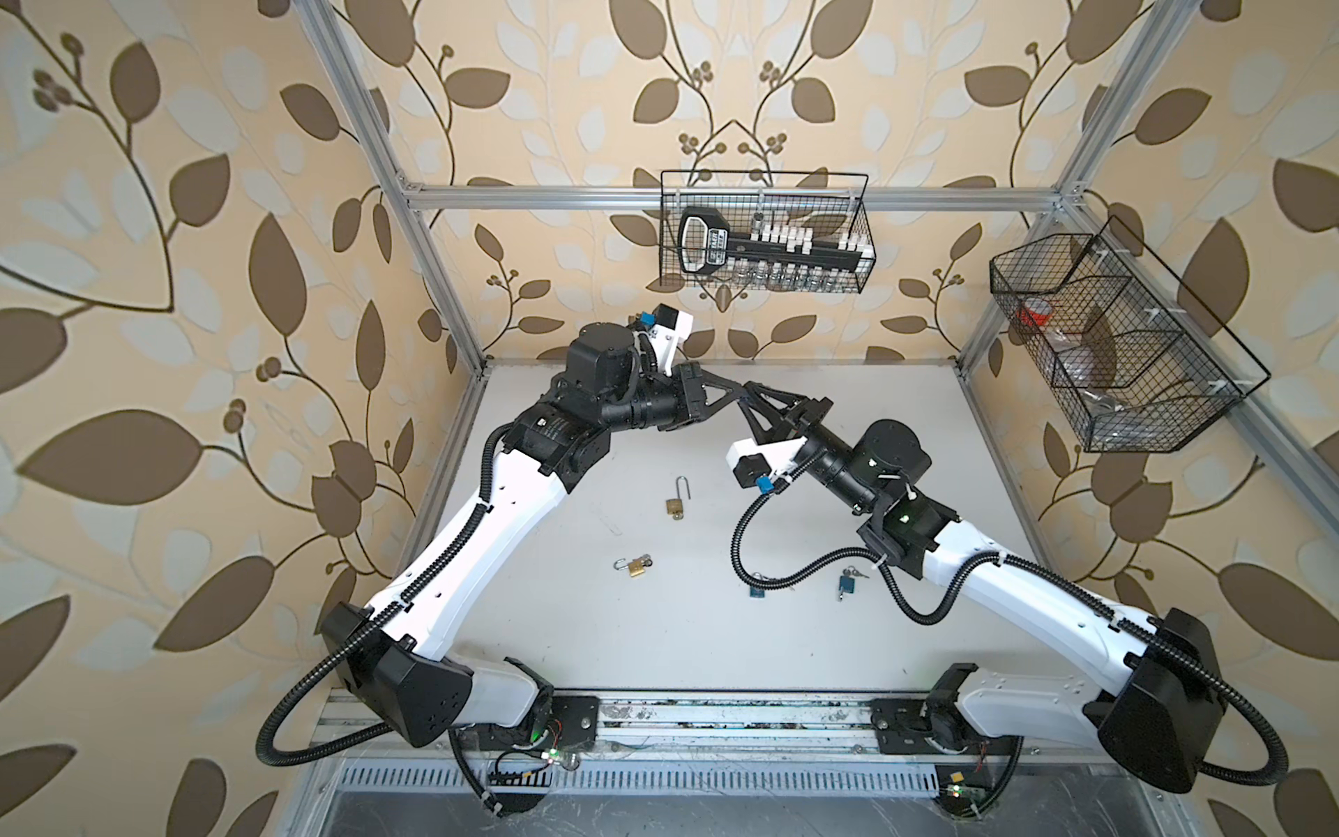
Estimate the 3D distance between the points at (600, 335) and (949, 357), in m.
1.040
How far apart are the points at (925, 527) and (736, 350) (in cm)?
76.6
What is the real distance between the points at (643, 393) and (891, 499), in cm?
29.0
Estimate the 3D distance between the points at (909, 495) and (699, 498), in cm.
53.7
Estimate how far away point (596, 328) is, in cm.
52.1
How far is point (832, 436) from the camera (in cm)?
61.3
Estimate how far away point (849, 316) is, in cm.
116.2
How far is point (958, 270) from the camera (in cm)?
106.3
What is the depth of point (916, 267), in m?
1.066
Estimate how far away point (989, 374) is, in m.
1.190
